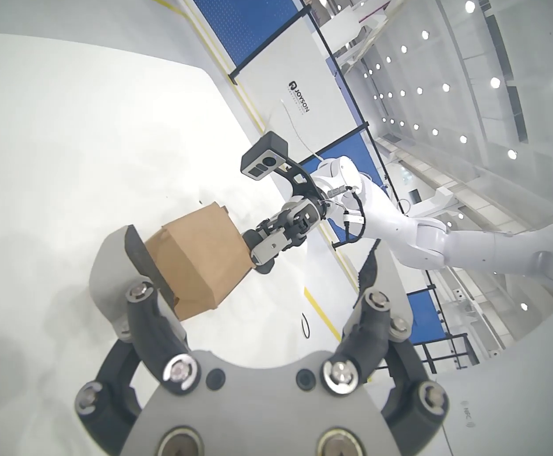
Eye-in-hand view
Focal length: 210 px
<question>Determine whether the spot at x=93, y=316 is positioned at a distance of less than 320 mm from the camera.</question>
<answer>yes</answer>
<question>Given the spot at x=38, y=249 and the spot at x=102, y=127, return the one farther from the camera. Reply in plain English.</question>
<answer>Probably the spot at x=102, y=127.</answer>
<question>closer to camera: the spot at x=129, y=355 or the spot at x=173, y=148? Reply in plain English.</question>
<answer>It looks like the spot at x=129, y=355 is nearer.</answer>
